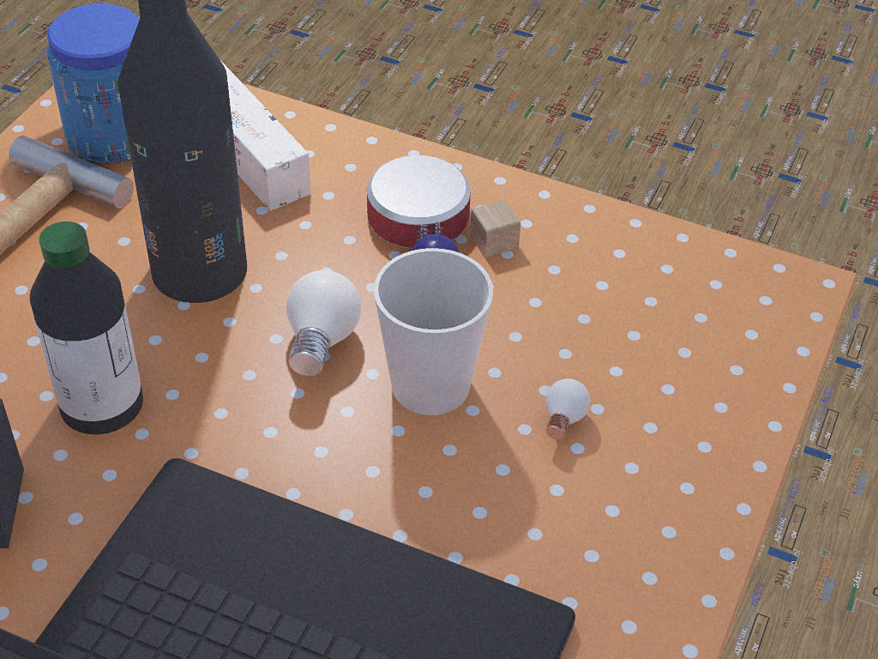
1. Is the separation between pixel (334,140) and the camera under 260 cm?
Yes.
2. Estimate the real-world distance between the jar at (92,78) and the bulb at (565,406). Roughly is fine.
The distance from the jar at (92,78) to the bulb at (565,406) is 47 cm.
3. Please report the distance between the lens and pixel (581,32). Roughly is fine.
The camera sees pixel (581,32) at a depth of 250 cm.
